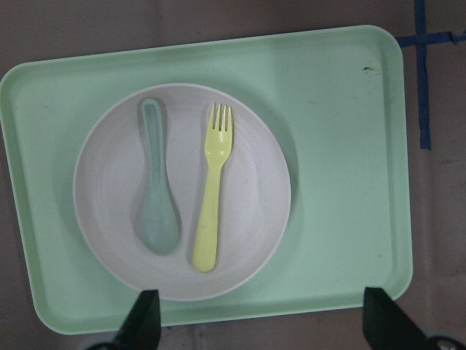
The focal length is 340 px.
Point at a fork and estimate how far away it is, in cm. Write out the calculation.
Location: (219, 135)
Edges: (201, 270), (223, 105)
Apparent span = √((223 − 201)² + (270 − 105)²) = 166 px
True span ≈ 16.3 cm
Depth = focal length × true span / apparent span = 340 × 16.3 / 166 = 33.4 cm
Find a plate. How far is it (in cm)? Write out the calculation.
Location: (109, 181)
Edges: (78, 155), (284, 227)
Apparent span = √((284 − 78)² + (227 − 155)²) = 218 px
True span ≈ 20.1 cm
Depth = focal length × true span / apparent span = 340 × 20.1 / 218 = 31.3 cm
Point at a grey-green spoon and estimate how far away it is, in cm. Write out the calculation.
Location: (159, 224)
Edges: (144, 99), (163, 254)
Apparent span = √((163 − 144)² + (254 − 99)²) = 156 px
True span ≈ 15.0 cm
Depth = focal length × true span / apparent span = 340 × 15.0 / 156 = 32.7 cm
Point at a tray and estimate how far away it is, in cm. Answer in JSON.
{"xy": [325, 89], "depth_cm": 32.3}
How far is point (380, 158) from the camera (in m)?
0.331
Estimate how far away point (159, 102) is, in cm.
31.1
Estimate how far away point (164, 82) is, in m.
0.320
